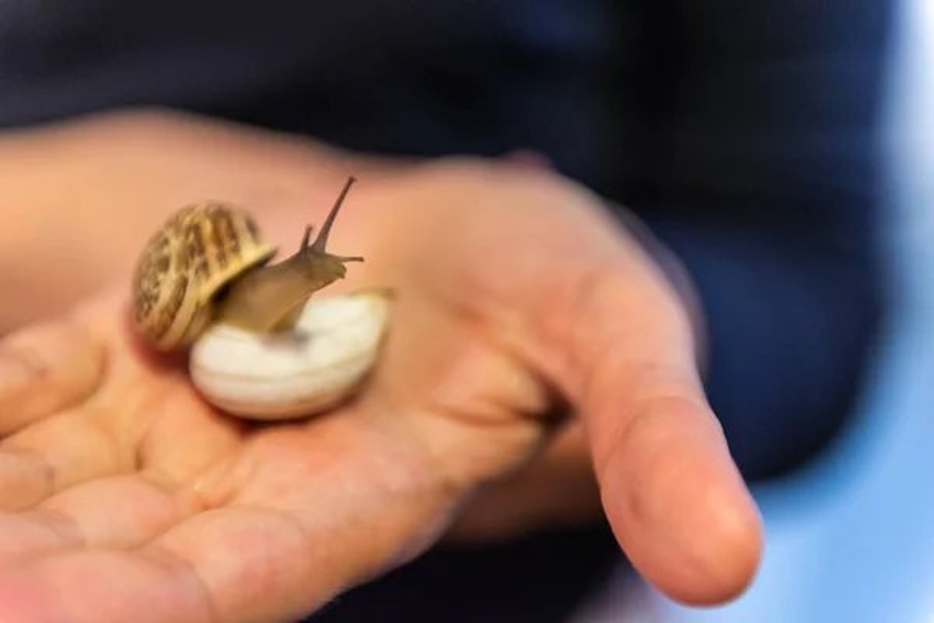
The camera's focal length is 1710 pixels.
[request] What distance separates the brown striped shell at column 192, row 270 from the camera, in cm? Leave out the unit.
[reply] 24.6
